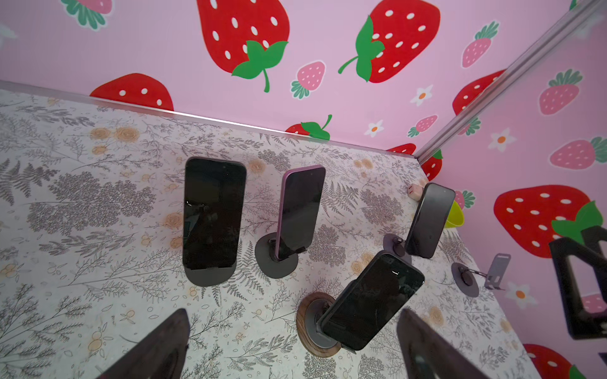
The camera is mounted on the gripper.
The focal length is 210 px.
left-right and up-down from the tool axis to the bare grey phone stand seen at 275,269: Left 3.3 cm, down 19.8 cm.
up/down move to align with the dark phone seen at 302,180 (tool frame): Down 2.2 cm.
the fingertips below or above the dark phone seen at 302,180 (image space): Below.
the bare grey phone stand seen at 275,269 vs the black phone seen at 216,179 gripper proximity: The black phone.
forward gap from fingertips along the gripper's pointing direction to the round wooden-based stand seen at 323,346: 14.8 cm.
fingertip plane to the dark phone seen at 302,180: 20.7 cm.
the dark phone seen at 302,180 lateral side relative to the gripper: Right.
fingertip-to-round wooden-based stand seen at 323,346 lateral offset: Right 4.9 cm.
